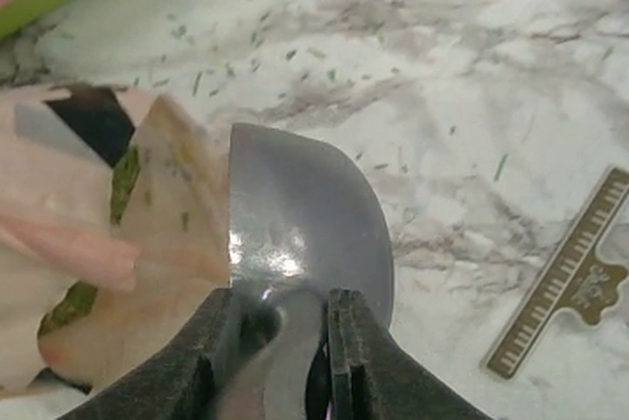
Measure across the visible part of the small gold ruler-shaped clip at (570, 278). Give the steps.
Physical span ≈ 4.4 cm
Edges: (548, 264), (611, 305)
Apparent span = √((611 - 548)² + (305 - 264)²) = 75 px
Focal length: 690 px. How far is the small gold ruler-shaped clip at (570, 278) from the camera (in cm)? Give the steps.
Distance from the camera = focal length · physical span / apparent span = 690 · 4.4 / 75 = 40.5 cm
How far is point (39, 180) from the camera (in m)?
0.229
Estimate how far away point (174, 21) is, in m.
0.447
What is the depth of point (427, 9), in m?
0.444
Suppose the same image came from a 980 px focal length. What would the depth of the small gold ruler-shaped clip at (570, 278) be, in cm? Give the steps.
Distance from the camera = focal length · physical span / apparent span = 980 · 4.4 / 75 = 57.5 cm
